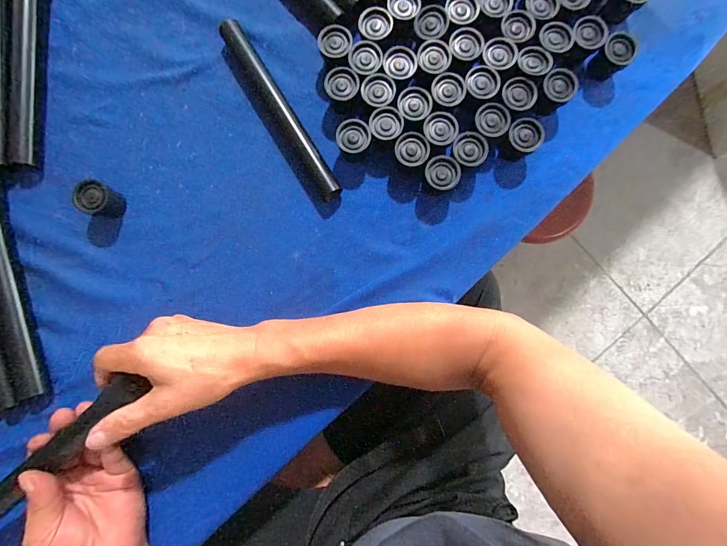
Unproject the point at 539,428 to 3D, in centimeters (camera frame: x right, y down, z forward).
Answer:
(11.6, 10.3, 22.1)

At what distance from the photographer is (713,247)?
1.013m

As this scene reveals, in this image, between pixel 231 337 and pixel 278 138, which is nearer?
pixel 231 337

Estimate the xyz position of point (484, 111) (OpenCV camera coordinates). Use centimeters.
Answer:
(12.4, -16.6, 34.3)

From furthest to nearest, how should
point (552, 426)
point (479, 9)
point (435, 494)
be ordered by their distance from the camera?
point (435, 494) → point (479, 9) → point (552, 426)

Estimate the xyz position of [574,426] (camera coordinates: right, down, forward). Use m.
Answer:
(0.129, 0.094, 0.205)

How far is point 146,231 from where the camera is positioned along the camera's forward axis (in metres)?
0.372

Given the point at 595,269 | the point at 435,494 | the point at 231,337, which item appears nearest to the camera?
the point at 231,337

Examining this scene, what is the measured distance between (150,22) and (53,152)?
182 millimetres

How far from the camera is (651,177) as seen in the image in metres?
1.006

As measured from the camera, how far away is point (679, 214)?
3.356 ft

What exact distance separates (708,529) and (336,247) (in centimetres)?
31.6

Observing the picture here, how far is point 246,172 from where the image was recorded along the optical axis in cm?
37.7

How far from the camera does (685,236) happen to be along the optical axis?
102.0 centimetres

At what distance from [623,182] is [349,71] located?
1087mm

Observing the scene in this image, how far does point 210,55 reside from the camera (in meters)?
0.378

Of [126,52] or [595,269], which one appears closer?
[126,52]

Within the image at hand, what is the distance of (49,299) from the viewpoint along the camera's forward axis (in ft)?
1.168

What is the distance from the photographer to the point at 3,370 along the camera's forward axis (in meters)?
0.339

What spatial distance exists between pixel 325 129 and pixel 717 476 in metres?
0.390

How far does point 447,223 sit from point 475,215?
33mm

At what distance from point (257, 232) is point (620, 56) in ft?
1.389

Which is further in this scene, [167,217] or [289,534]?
[289,534]
